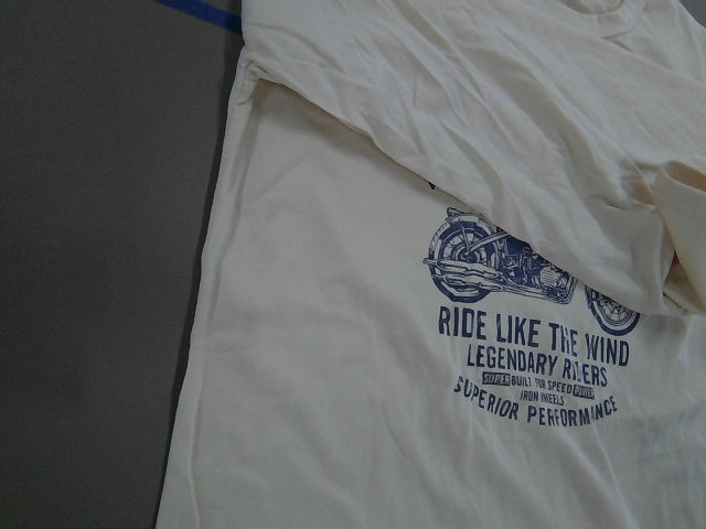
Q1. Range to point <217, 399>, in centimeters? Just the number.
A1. 23.8

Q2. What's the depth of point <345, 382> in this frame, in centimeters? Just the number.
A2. 26.3

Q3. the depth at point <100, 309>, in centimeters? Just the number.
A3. 22.7

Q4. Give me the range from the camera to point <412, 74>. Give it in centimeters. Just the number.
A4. 30.9

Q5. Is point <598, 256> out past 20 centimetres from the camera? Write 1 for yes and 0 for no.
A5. 1

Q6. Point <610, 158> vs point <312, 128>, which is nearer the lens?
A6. point <312, 128>

